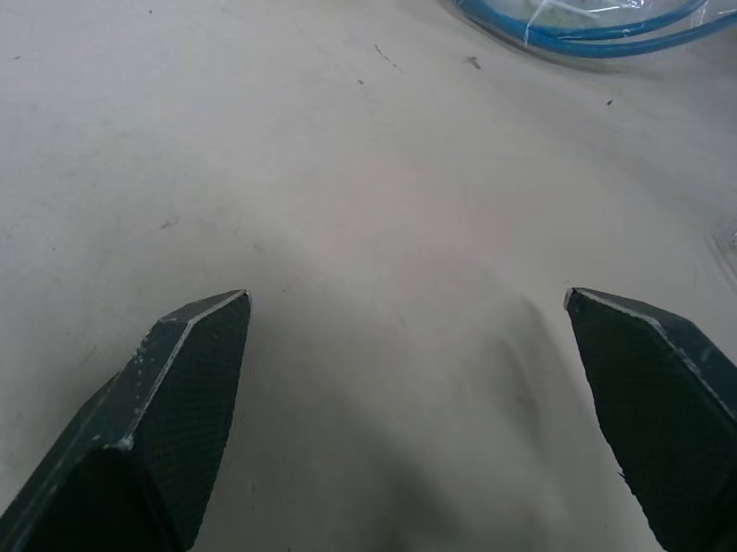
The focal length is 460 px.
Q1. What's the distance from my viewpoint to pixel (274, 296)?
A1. 110 mm.

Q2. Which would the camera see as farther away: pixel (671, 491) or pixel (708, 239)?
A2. Pixel (708, 239).

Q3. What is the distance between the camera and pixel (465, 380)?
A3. 105 mm.

